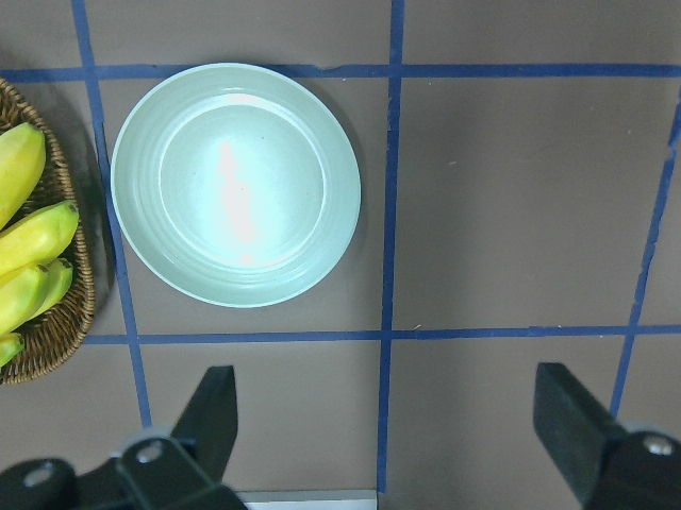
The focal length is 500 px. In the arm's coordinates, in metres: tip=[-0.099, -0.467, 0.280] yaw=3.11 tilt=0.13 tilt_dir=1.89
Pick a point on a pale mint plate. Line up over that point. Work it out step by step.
Pale mint plate: pixel (235, 174)
Spot straight below the gripper: (354, 196)
Offset right in the image ≈ -0.098 m
Offset up in the image ≈ 0.018 m
Image right, in the arm's axes = (cos(yaw), sin(yaw)) = (cos(3.11), sin(3.11)) = (-1.000, 0.032)
Image up, in the arm's axes = (-sin(yaw), cos(yaw)) = (-0.032, -1.000)
Move = offset right × image right + offset up × image up = -0.098 × (-1.000, 0.032) + 0.018 × (-0.032, -1.000) = (0.097, -0.021) m
Goal = tip + move = (-0.099, -0.467) + (0.097, -0.021) = (-0.002, -0.488) m
Length of the move = √(0.097² + (-0.021)²) = 0.099 m
Lined up before the move (within 0.02 m)? 0.099 ≥ 0.02, so no
